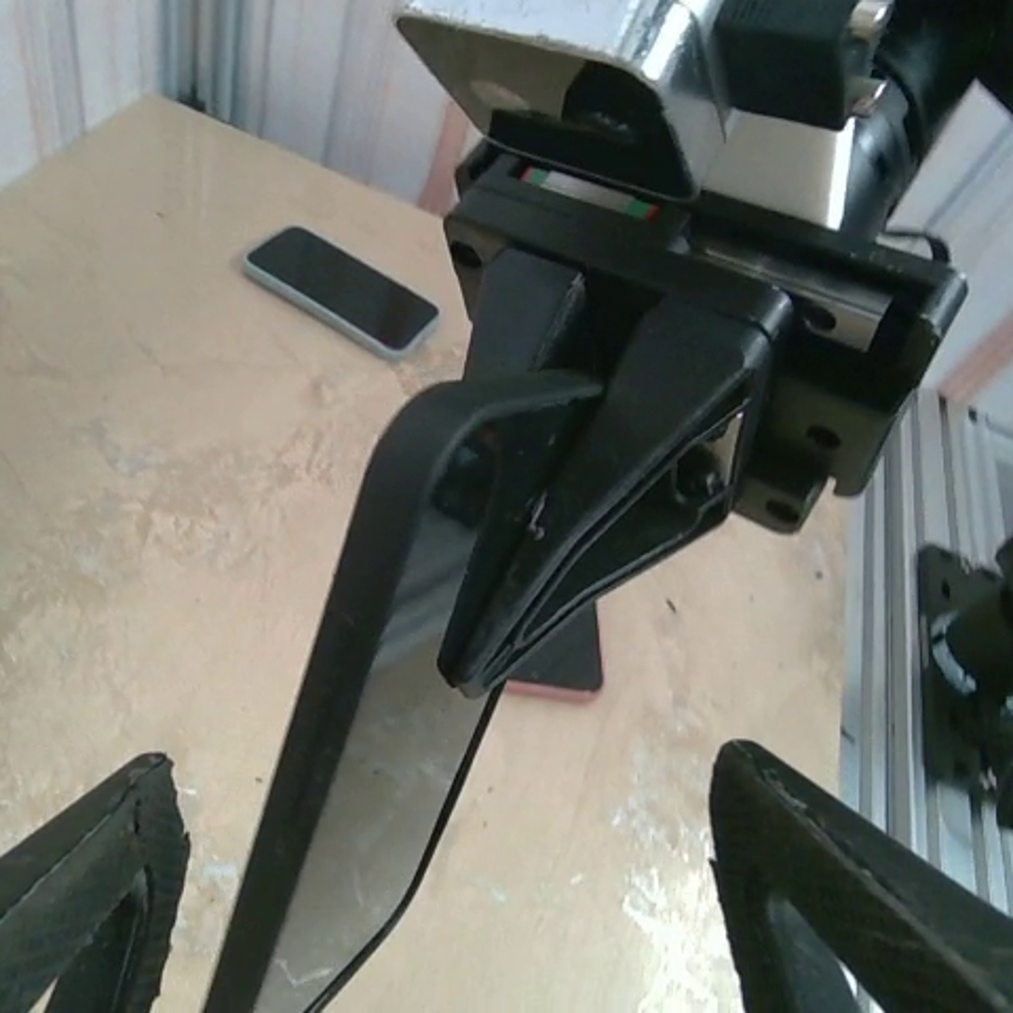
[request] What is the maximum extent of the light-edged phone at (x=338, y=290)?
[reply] 6.0 in, roughly.
